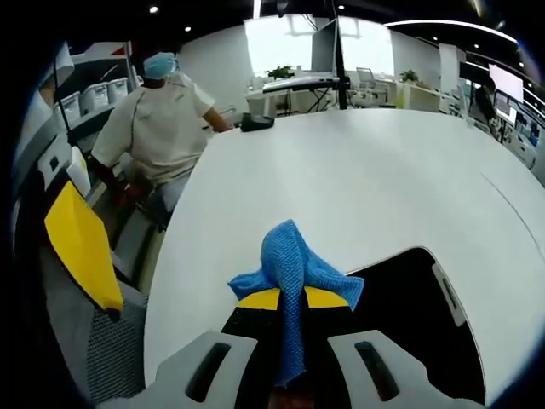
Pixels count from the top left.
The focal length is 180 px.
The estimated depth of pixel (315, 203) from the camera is 20.4 centimeters.
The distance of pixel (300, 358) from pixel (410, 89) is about 391.5 centimeters.
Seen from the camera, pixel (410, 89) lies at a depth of 213.7 centimeters.
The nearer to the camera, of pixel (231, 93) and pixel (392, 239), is pixel (392, 239).
